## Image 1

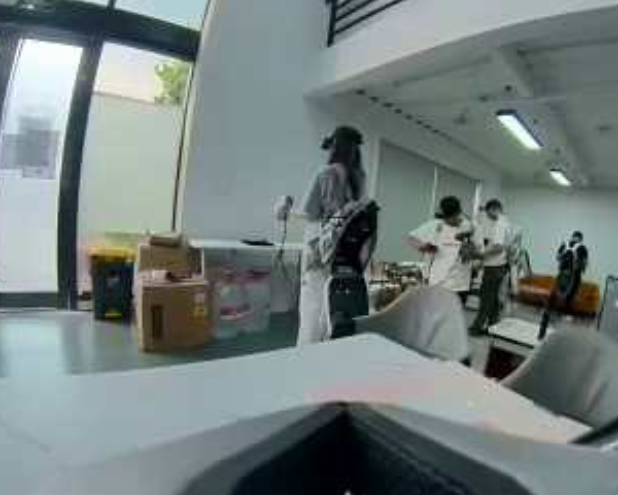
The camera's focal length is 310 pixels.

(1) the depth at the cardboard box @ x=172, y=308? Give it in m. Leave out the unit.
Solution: 1.99
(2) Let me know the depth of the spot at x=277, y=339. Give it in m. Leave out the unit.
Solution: 2.41
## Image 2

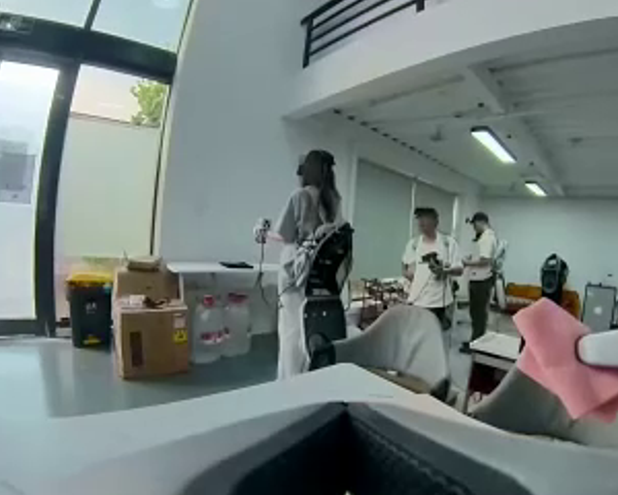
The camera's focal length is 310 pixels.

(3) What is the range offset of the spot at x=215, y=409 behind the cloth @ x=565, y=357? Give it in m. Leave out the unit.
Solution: 0.27
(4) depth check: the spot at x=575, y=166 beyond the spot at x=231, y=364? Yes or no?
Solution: Yes.
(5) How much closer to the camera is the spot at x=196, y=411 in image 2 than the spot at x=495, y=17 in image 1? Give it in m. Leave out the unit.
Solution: 1.02
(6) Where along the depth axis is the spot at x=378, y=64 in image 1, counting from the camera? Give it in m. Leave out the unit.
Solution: 2.27
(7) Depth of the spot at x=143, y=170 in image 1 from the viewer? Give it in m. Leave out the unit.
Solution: 2.61
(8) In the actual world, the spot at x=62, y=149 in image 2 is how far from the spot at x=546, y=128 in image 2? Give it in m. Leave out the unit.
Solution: 4.76
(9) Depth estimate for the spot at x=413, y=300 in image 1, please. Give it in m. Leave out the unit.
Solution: 1.20
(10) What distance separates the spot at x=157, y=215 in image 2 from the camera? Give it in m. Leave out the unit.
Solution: 2.63
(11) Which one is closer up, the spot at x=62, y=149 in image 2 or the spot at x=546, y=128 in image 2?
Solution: spot at x=62, y=149 in image 2
